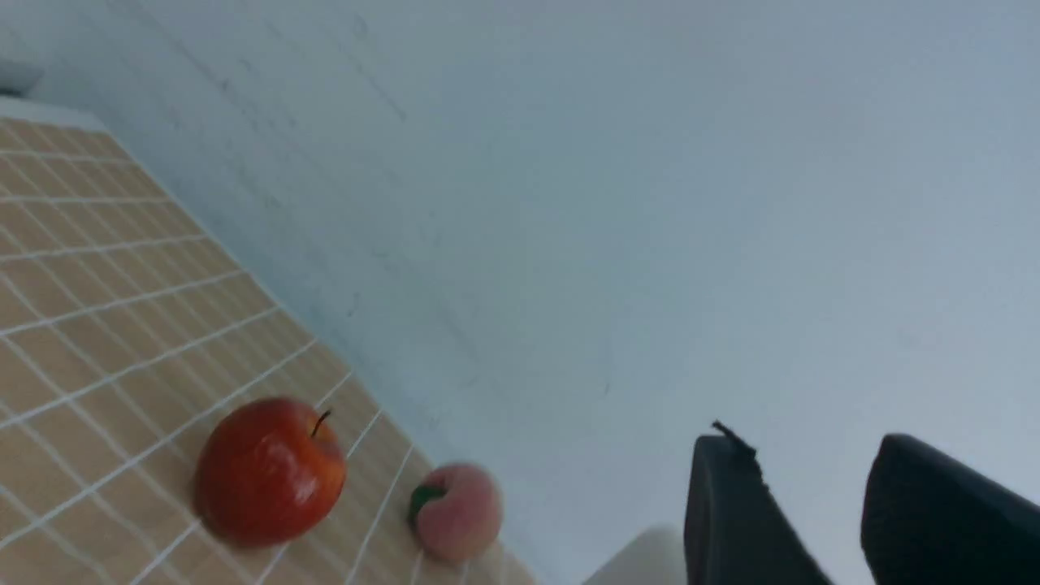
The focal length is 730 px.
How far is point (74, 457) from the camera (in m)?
0.351
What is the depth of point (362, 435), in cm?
65.7
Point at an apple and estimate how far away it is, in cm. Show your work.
Location: (272, 464)
Opposite edges: (245, 404), (287, 539)
Span in pixels = √((287 − 245)² + (539 − 404)²) = 141 px
True span ≈ 7.7 cm
Distance = focal length × true span ÷ span in pixels = 730 × 7.7 ÷ 141 = 39.9 cm
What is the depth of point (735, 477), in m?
0.099
